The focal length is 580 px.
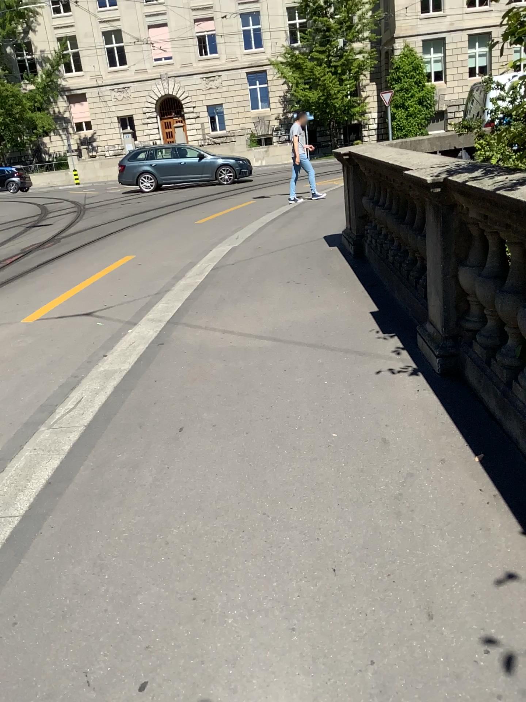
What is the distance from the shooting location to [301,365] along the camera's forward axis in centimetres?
362

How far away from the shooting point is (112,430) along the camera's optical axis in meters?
3.07

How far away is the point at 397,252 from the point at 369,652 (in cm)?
364

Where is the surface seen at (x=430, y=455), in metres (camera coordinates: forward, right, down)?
(2.48, 0.71, 0.45)

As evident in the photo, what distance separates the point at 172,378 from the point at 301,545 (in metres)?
1.77

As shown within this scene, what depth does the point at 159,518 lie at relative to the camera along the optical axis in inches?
92.0

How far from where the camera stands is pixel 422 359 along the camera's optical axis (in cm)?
331

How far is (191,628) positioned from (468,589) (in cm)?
86

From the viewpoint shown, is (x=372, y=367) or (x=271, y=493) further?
(x=372, y=367)

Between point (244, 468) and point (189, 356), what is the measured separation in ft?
4.90

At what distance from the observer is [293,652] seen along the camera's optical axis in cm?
166

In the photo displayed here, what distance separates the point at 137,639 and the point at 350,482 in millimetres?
1017

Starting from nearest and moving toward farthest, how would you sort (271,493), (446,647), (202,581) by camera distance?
(446,647) < (202,581) < (271,493)

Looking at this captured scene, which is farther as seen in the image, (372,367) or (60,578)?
(372,367)

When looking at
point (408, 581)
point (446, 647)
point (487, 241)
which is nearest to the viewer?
point (446, 647)

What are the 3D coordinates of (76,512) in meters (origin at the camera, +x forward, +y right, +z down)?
(2.45, -0.79, 0.69)

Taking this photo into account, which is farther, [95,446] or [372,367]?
[372,367]

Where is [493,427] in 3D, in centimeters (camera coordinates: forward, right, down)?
(261, 103, 35)

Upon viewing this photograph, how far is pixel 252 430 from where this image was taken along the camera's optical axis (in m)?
2.90

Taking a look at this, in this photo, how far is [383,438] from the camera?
266 cm

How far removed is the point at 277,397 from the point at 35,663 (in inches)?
70.0

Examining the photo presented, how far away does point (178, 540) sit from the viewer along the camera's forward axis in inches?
86.4

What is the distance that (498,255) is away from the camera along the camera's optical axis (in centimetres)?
278
